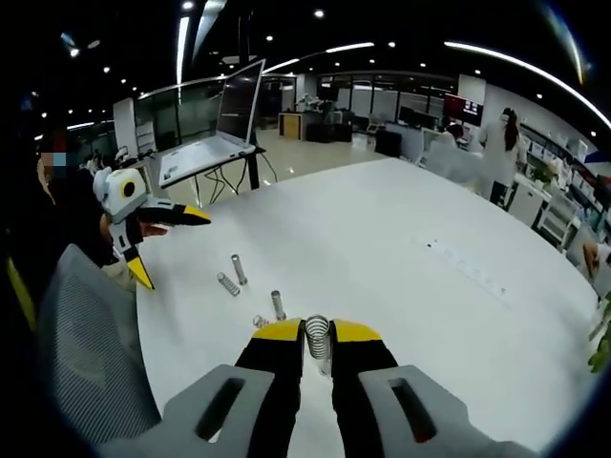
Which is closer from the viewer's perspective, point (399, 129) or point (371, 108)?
point (399, 129)

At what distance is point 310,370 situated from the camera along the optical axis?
0.210m

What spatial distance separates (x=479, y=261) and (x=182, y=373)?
618mm

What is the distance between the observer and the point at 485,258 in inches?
14.62

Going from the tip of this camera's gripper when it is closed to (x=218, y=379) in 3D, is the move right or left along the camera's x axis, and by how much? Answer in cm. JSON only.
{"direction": "left", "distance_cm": 3.6}

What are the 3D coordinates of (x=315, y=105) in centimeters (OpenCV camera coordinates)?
(5.8, -343.5, 463.8)

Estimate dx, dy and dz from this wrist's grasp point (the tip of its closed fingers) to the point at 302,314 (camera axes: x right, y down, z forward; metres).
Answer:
(-0.020, 0.057, 0.155)

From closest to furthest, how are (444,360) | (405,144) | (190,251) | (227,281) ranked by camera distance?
(444,360), (227,281), (190,251), (405,144)

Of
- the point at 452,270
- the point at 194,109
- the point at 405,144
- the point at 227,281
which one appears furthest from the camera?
the point at 194,109

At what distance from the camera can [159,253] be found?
366 millimetres

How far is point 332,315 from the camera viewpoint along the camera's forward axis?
0.915ft

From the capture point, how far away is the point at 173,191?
234.5 centimetres

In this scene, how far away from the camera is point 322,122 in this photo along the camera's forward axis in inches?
183.81

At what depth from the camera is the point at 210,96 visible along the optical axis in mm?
4179

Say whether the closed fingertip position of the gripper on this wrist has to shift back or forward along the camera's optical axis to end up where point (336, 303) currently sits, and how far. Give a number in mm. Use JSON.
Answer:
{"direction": "forward", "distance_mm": 171}

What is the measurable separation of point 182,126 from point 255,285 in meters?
6.101

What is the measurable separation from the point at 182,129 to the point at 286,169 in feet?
13.234

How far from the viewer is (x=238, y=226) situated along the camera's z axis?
1.499 feet

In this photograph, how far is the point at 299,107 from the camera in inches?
194.90

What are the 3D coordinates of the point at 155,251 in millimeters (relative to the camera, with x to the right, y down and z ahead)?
(-374, 42, 369)

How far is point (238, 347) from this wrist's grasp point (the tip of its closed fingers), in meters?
0.174

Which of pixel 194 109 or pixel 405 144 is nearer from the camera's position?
pixel 405 144

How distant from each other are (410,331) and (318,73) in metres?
6.863

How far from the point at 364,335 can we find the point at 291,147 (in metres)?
4.540

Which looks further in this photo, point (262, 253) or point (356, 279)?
point (262, 253)

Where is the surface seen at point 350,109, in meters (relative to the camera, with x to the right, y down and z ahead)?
(1.087, -3.605, 4.994)

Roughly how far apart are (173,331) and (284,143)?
4863 mm
